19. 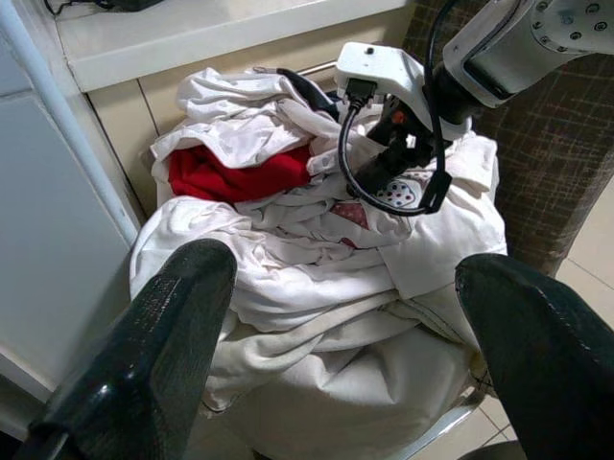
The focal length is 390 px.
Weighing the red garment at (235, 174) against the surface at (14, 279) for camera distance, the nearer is the surface at (14, 279).
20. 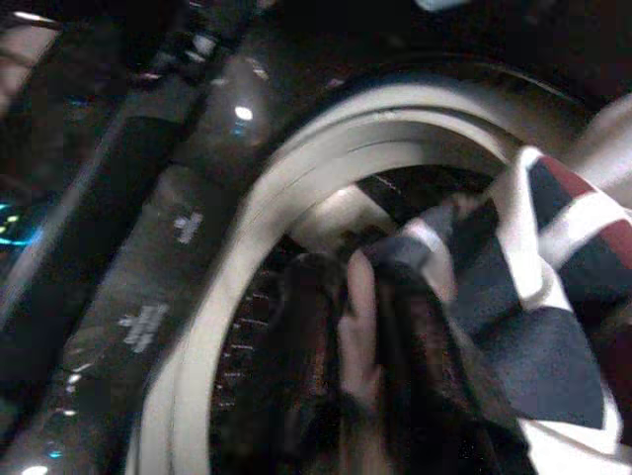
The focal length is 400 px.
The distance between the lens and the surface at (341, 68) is 36 cm.
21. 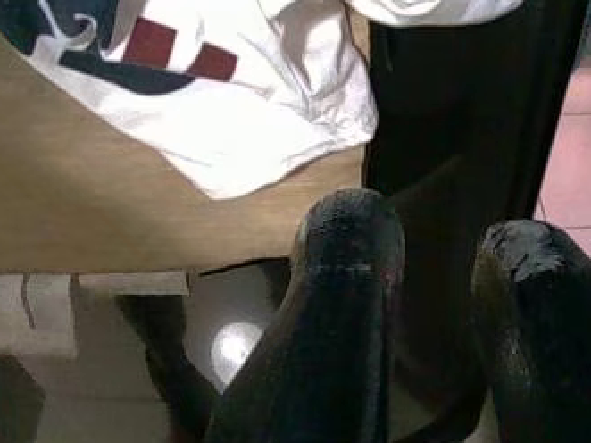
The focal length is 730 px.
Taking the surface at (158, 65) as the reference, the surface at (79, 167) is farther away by 11 cm.
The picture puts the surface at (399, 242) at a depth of 9 cm.
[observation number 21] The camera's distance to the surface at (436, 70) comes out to 37 cm.
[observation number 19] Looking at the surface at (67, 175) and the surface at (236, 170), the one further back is the surface at (236, 170).
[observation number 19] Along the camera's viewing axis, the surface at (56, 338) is 33 cm out.
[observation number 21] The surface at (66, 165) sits 41 cm from the camera.
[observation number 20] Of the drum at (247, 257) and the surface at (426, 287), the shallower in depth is the surface at (426, 287).
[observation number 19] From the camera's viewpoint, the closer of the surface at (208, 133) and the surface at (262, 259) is the surface at (262, 259).
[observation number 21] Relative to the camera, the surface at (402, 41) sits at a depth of 35 cm.
